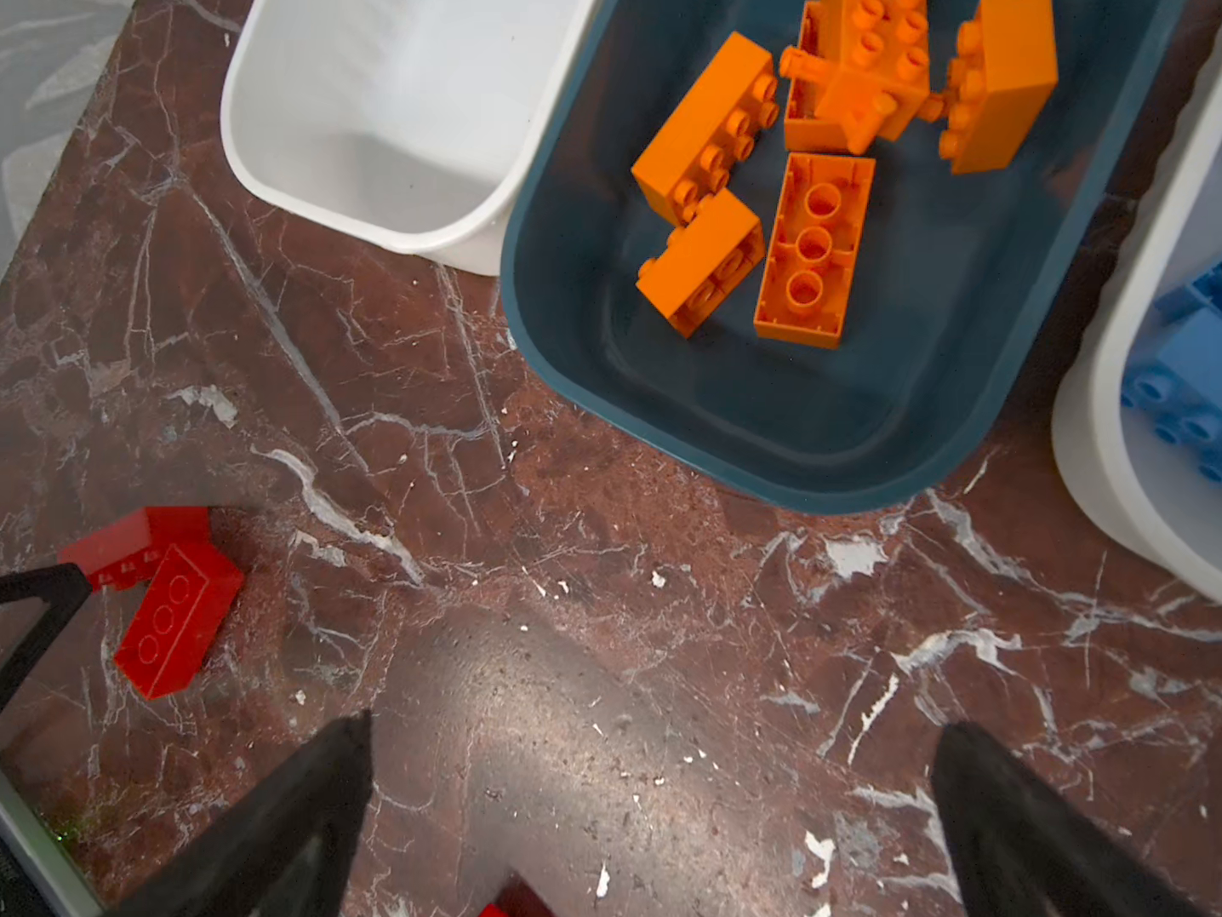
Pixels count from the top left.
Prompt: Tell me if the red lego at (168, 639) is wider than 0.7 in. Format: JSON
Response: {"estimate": true}

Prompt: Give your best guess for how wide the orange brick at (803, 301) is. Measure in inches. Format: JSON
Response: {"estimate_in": 1.3}

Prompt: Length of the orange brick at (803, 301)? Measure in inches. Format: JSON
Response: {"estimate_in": 2.7}

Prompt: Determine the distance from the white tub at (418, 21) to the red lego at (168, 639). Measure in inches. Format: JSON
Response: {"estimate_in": 12.6}

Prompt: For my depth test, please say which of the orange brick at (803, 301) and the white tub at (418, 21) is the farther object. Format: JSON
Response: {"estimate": "white tub"}

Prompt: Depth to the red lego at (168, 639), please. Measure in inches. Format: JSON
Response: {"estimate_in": 11.1}

